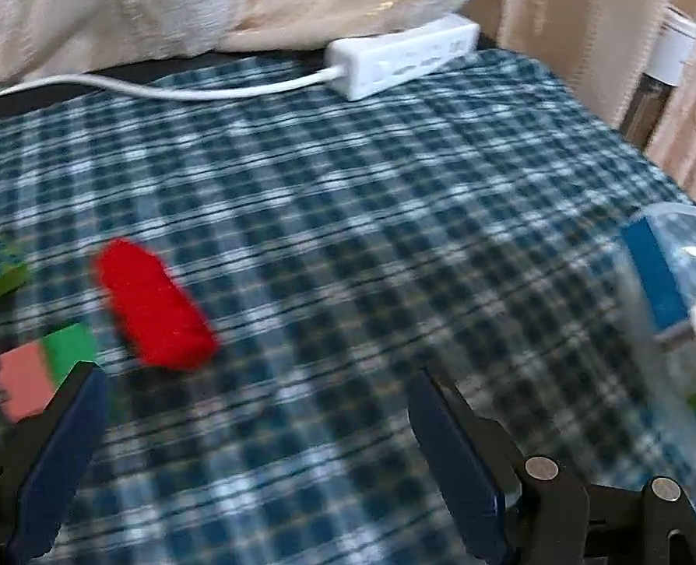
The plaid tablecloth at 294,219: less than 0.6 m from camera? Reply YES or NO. YES
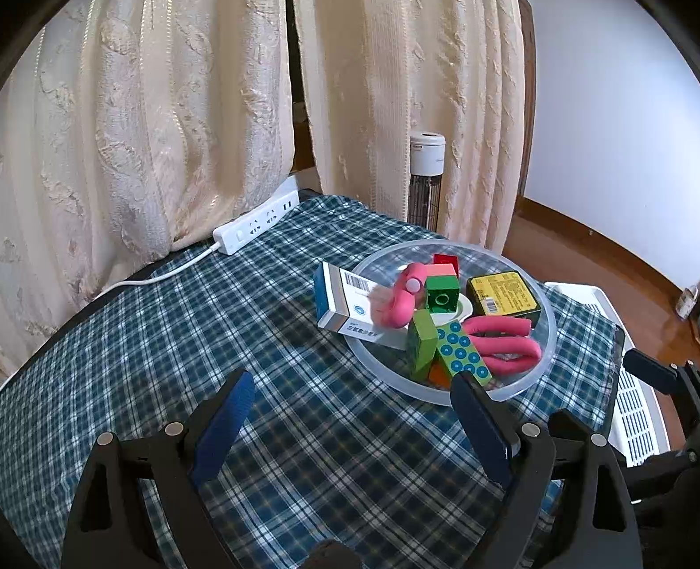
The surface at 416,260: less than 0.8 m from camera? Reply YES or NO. YES
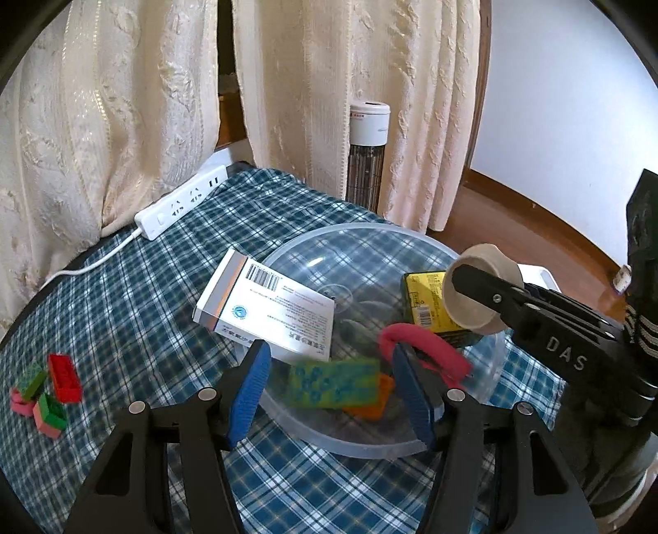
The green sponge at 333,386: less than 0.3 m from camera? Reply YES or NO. YES
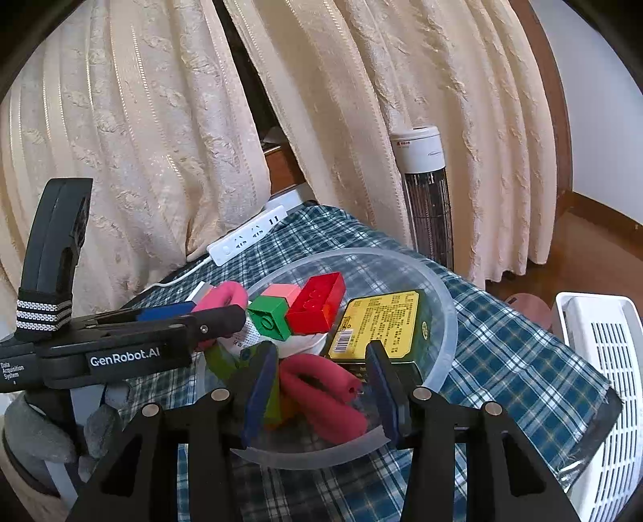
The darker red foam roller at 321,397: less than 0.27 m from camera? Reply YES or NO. YES
